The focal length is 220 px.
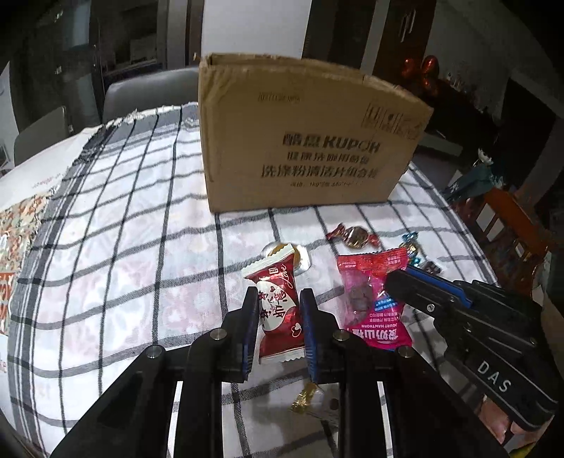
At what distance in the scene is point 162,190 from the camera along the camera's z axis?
24.3 centimetres

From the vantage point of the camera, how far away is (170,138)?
33.3 centimetres

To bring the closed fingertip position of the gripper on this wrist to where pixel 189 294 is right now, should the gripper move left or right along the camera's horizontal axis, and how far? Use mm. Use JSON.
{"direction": "left", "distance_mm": 76}

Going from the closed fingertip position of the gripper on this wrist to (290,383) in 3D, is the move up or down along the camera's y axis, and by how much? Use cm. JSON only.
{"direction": "down", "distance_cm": 7.2}

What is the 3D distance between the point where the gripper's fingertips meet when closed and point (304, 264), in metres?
0.075

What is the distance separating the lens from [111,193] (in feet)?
0.758

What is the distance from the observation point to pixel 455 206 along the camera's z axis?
1.348 ft

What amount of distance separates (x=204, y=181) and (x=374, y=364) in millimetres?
265

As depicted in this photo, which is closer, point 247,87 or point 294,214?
point 247,87

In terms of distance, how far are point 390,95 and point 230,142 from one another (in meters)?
0.148

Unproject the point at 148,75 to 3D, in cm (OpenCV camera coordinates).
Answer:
(-39.1, -48.9, 41.6)

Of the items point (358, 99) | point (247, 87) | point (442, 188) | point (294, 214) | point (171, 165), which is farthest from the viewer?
point (442, 188)

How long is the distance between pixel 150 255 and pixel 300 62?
29.7cm

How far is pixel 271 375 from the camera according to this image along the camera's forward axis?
0.450ft

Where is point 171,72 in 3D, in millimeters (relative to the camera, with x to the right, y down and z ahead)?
(-317, -492, 436)

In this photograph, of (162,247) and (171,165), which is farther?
(171,165)

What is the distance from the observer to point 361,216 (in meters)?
0.255

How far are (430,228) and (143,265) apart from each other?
36.4 centimetres

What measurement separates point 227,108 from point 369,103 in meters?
0.119

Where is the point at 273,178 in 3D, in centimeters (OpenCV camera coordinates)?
(-0.6, -5.9, 20.3)

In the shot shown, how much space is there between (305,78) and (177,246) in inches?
7.31

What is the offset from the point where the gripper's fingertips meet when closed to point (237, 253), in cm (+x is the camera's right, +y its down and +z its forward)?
(-3.9, -2.2, 7.0)

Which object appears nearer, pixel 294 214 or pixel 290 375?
pixel 290 375

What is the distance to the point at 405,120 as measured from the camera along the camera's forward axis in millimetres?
166

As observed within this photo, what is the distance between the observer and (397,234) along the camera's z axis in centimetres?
24.4

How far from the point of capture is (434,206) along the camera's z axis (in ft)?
0.985

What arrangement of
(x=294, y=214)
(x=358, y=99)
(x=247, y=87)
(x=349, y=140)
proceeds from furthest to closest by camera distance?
(x=294, y=214)
(x=349, y=140)
(x=358, y=99)
(x=247, y=87)
